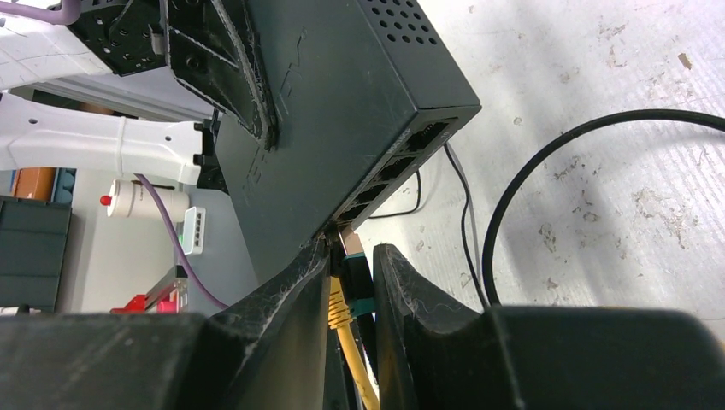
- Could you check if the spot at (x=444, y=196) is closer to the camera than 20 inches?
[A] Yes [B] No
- [A]
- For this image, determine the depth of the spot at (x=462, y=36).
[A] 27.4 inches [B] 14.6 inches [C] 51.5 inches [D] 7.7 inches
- [B]
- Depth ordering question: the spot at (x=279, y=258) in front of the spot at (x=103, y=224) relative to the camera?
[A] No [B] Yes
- [B]
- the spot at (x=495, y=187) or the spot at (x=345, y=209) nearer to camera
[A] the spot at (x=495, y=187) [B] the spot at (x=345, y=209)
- [B]
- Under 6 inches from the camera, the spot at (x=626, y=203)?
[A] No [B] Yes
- [A]
